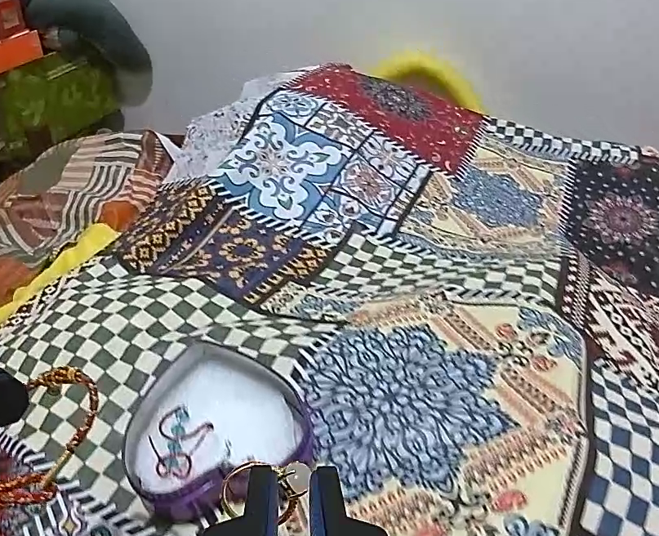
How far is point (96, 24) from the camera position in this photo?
1.328m

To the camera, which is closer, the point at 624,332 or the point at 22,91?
the point at 624,332

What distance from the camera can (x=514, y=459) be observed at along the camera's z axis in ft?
0.737

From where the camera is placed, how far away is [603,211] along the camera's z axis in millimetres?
582

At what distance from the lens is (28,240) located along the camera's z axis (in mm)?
844

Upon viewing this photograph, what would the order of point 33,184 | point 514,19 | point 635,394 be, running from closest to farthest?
point 635,394
point 33,184
point 514,19

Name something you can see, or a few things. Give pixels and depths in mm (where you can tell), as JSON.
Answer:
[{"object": "patchwork bedspread", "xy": [463, 341], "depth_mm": 321}, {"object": "bracelet", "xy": [46, 448]}, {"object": "box", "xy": [219, 431], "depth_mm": 251}]

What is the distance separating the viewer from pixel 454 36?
4.014 ft

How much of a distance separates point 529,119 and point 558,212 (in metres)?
0.806

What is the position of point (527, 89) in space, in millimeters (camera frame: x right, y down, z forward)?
(532, -495, 1229)

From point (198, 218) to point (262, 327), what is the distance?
0.572 ft

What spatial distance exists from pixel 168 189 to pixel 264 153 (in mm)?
130

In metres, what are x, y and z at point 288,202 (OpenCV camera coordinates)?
(-0.041, -0.069, 0.521)

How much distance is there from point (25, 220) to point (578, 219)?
95.9cm

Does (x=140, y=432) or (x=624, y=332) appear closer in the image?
(x=140, y=432)

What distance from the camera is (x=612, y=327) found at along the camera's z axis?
35.9 cm

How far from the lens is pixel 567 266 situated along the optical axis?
406 mm

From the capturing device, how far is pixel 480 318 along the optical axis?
0.341 m
